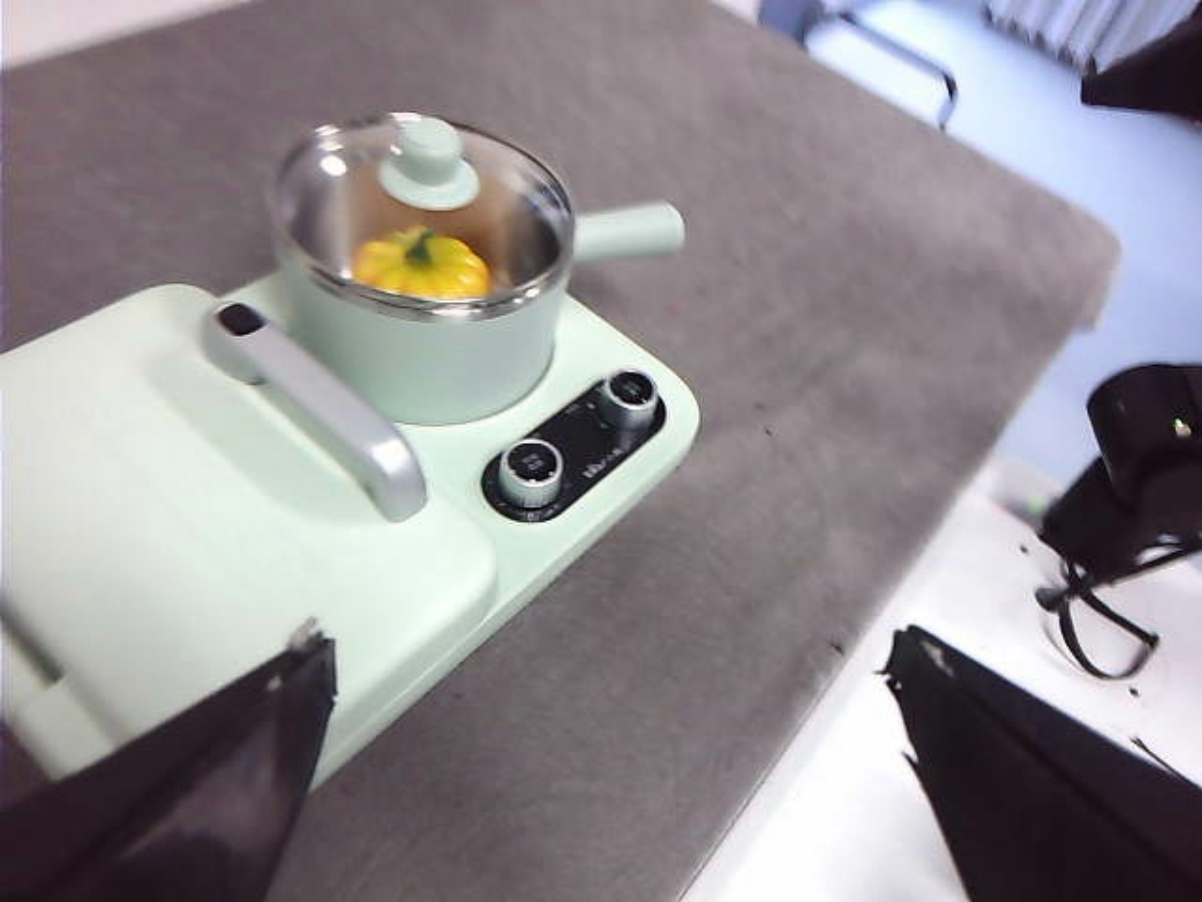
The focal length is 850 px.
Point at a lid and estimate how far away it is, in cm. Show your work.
Pixel: (369, 179)
Edges: (272, 180), (569, 255)
Size in pixels = sqrt((569 - 272)^2 + (255 - 180)^2) = 306 px
Actual size: about 15.4 cm
Distance from the camera = focal length * actual size / size in pixels = 850 * 15.4 / 306 = 42.8 cm
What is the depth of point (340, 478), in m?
0.402
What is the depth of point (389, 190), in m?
0.421
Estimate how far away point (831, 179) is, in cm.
81.9
